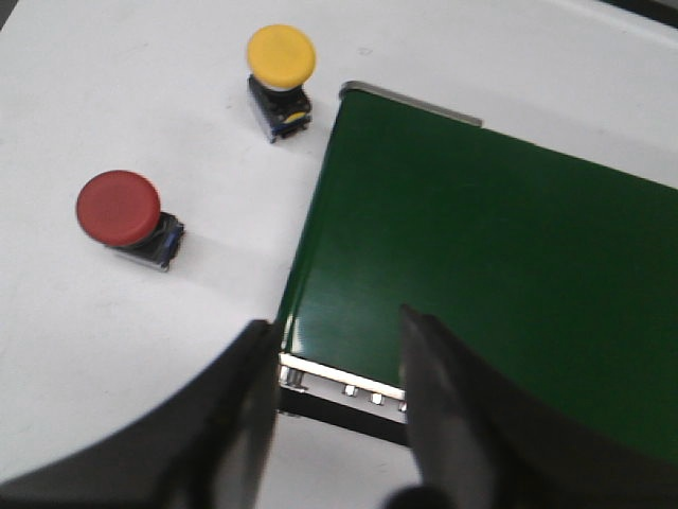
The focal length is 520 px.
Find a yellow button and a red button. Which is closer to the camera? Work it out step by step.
Yellow button: at (281, 53), depth ~ 28.7 cm
Red button: at (119, 202), depth ~ 25.1 cm
Comparison: 25.1 < 28.7
Closer: red button
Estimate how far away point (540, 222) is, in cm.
28.4
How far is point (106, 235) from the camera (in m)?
0.246
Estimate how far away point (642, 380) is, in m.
0.267
